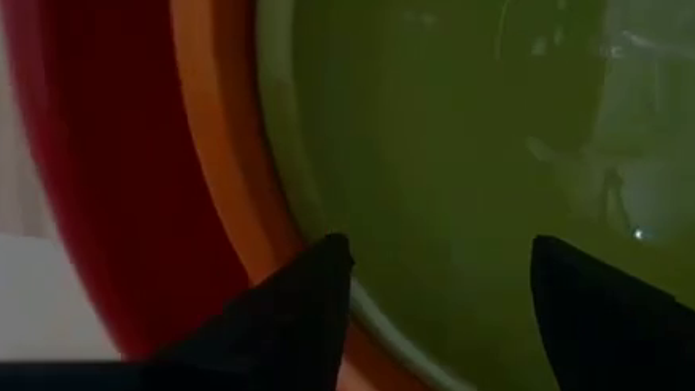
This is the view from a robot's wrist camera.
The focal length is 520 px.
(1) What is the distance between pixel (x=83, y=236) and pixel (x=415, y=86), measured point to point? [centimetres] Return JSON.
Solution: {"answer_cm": 8.6}
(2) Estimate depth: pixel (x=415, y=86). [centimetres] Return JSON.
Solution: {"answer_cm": 13.8}
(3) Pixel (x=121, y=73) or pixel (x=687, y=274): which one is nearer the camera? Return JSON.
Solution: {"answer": "pixel (x=121, y=73)"}
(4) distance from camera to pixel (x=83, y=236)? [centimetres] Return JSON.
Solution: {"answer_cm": 9.5}
